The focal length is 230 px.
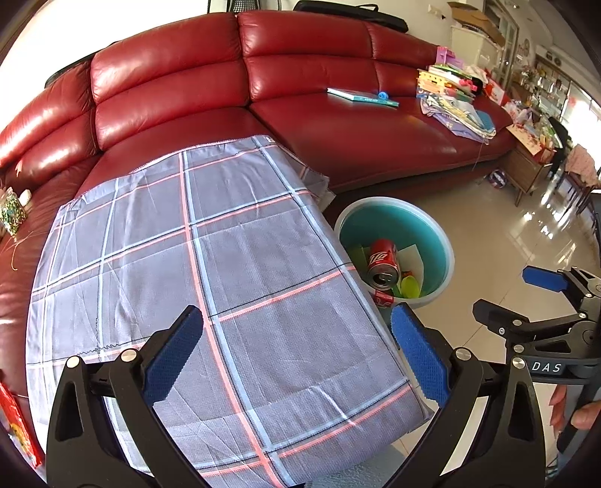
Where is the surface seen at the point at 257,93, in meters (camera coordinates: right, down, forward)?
(-0.174, -0.650, 0.849)

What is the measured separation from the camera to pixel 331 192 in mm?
590

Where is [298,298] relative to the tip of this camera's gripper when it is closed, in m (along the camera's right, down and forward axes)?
(0.001, 0.029, 0.127)

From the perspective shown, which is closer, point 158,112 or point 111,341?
point 111,341

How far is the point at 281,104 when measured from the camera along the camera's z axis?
2.680 ft

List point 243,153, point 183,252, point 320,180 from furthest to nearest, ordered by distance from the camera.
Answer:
1. point 320,180
2. point 243,153
3. point 183,252

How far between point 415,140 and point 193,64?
3.113ft

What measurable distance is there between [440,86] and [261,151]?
49.05 inches

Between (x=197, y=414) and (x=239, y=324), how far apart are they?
0.372ft

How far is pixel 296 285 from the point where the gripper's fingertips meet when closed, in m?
0.138

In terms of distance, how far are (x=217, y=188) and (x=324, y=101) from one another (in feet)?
2.317

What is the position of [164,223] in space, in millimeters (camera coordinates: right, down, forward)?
(-209, -30, 322)

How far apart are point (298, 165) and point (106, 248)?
458 mm

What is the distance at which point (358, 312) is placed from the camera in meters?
0.247

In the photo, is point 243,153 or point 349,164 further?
point 349,164

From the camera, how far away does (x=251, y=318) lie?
241 millimetres

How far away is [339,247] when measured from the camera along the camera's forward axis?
0.994ft

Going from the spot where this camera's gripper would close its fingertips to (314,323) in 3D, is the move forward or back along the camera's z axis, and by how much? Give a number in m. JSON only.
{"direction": "forward", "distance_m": 0.110}

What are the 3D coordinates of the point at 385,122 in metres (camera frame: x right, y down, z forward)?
(0.321, -0.439, 0.722)

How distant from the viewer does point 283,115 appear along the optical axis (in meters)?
0.743

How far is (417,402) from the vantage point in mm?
179

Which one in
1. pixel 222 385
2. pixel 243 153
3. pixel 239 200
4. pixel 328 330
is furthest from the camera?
pixel 243 153

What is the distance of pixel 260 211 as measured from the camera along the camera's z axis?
340 millimetres

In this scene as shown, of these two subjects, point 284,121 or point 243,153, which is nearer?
point 243,153

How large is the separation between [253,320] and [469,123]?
3.924ft

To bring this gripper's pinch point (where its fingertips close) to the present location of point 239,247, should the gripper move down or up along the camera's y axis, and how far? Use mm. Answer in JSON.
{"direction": "up", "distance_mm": 28}

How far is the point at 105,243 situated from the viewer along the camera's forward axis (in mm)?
293
